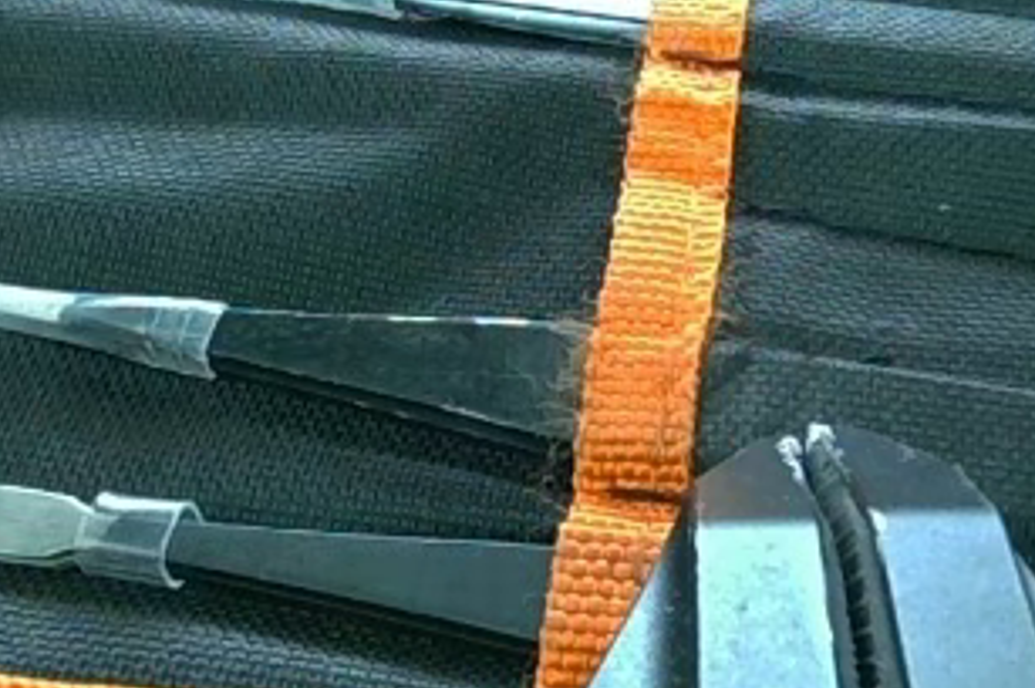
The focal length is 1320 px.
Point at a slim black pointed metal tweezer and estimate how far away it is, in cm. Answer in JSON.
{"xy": [473, 376], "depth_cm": 10.8}
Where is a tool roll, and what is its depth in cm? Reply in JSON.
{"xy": [1013, 143], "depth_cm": 12.4}
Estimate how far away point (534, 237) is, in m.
0.12
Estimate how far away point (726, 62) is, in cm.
13.0
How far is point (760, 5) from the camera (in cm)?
13.6
